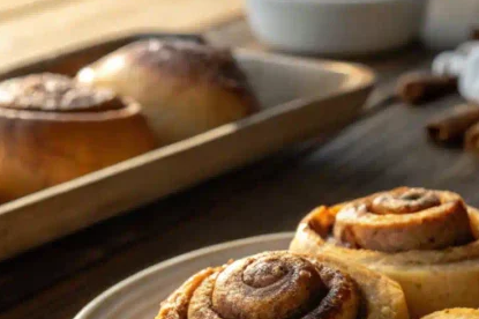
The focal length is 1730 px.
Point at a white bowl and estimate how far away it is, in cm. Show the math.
Location: (336, 20)
Edge pixels: (248, 17), (421, 20)
Span in pixels = √((421 − 248)² + (20 − 17)²) = 173 px
Actual span ≈ 10.2 cm
Distance = focal length × actual span / span in pixels = 1730 × 10.2 / 173 = 102.0 cm
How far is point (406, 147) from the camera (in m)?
0.86
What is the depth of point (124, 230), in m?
0.74
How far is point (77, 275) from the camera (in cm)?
68.7
